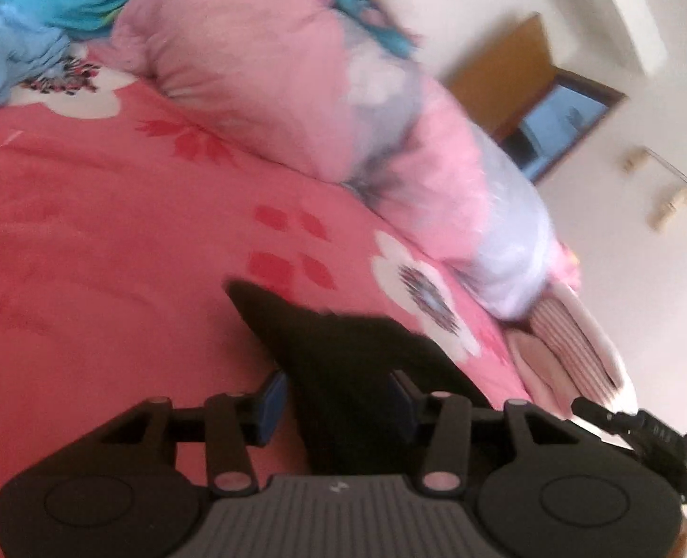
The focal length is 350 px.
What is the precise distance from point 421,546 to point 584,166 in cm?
244.1

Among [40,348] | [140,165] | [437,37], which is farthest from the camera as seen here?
[437,37]

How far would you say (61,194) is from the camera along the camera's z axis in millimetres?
178

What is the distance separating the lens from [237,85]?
1.206ft

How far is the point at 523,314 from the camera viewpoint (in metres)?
0.741

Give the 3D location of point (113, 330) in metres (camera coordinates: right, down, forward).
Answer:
(-0.120, 0.025, 0.156)

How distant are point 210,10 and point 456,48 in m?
2.614

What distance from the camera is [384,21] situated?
1.457 feet

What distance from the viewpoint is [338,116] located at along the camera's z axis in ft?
1.477

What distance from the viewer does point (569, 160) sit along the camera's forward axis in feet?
6.284

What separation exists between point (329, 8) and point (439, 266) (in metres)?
0.529

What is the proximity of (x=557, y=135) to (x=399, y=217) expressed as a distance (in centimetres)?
242.1

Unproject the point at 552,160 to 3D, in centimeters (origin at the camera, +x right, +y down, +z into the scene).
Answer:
(143.1, -82.7, 203.9)

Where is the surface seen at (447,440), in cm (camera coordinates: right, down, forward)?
(2.5, 3.8, 7.5)

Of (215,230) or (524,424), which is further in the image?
(215,230)

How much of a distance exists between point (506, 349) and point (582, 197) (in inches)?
64.16

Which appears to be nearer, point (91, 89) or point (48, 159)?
point (48, 159)

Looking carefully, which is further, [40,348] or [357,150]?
[357,150]

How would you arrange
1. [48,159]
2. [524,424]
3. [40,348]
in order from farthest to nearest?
[48,159] → [40,348] → [524,424]

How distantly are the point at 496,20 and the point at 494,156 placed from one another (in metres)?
2.494

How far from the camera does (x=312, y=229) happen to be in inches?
16.82

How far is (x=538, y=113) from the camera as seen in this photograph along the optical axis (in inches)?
96.14

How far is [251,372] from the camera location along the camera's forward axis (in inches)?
8.17
